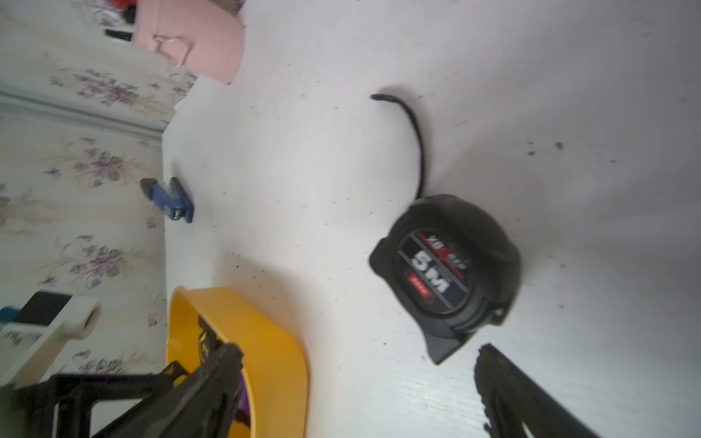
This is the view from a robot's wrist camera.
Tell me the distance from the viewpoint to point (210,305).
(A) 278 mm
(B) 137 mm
A

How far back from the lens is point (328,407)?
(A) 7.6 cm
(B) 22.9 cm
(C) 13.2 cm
B

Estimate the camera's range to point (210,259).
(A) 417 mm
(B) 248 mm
A

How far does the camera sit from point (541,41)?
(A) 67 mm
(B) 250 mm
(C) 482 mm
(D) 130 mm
D

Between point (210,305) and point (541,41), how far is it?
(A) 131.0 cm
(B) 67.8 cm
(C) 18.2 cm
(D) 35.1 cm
D

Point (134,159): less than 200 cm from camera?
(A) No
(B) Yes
B

